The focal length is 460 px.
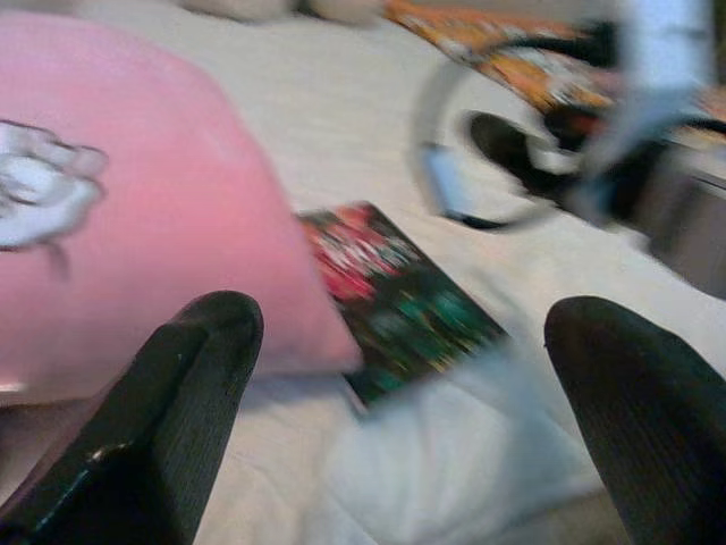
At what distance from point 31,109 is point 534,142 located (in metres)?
0.254

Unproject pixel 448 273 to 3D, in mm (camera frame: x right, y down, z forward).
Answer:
(65, 0, 374)

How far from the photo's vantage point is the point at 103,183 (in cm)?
20.4

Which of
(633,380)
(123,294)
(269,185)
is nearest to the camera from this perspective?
(633,380)

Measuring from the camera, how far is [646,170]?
20.8 cm

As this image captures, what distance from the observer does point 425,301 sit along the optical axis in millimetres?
334

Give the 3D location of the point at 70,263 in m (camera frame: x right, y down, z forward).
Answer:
(-0.116, -0.003, 0.178)

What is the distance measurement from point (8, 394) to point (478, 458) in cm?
23.4

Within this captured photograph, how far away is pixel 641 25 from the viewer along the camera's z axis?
0.191m

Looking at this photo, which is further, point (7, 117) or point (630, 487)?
point (7, 117)

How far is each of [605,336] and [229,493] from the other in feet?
0.694

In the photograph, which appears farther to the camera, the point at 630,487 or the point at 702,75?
the point at 702,75

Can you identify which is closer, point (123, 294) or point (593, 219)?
point (123, 294)

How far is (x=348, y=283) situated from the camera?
1.094 ft

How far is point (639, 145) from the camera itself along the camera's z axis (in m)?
0.206

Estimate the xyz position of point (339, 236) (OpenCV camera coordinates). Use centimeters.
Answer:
(-2.3, -2.9, 37.4)

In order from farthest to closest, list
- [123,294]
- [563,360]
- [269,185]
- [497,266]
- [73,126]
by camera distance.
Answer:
[497,266] → [269,185] → [73,126] → [123,294] → [563,360]

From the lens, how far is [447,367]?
0.291m

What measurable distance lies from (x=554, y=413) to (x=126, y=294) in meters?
0.267

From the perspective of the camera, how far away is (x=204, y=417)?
0.235 feet

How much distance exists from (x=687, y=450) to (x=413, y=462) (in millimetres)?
221

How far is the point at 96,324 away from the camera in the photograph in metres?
0.181

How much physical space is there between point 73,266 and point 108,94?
125mm
